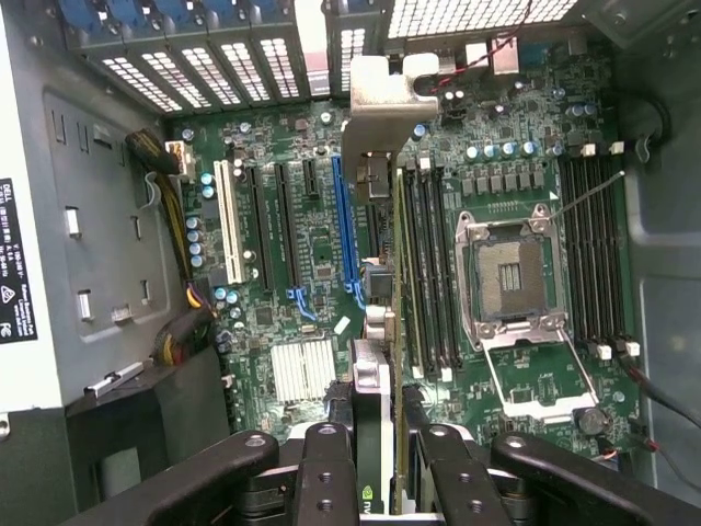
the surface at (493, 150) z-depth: 12 in
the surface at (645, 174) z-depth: 12 in
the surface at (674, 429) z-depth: 12 in
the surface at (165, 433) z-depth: 8 in
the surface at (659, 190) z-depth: 12 in
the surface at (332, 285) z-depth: 13 in
